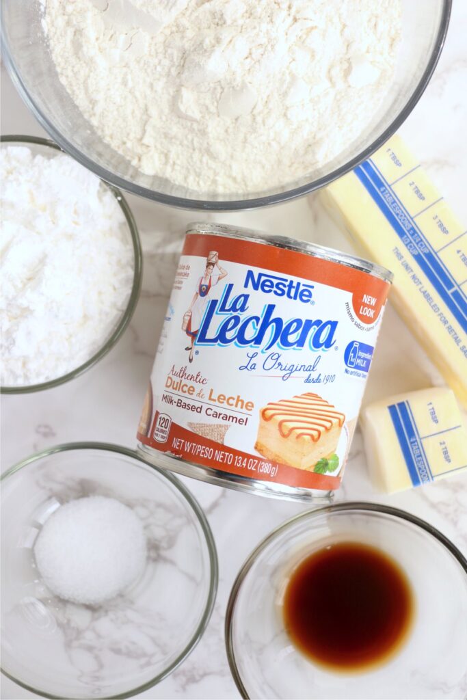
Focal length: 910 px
Measured from the camera, the farther of the can of dulce de leche seen at (262, 361) and the brown vanilla extract seen at (348, 606) is the brown vanilla extract.
Relative to the camera, the white granulated salt seen at (90, 550) sits at a depth of 14 inches.
Of the surface at (465, 489) and the metal can lid seen at (292, 246), nearest the camera position is the metal can lid seen at (292, 246).
Taking depth into account, the white granulated salt seen at (90, 550) and the brown vanilla extract seen at (348, 606) are 4 inches apart.
The Euclidean distance from the surface at (260, 194) to the surface at (137, 147) measures 2 inches.
The surface at (81, 200) has a depth from the camera of 13 inches.
The z-distance from the camera to the surface at (260, 194) is 13 inches.
The distance from the camera to the surface at (137, 147) comes out to 13 inches.
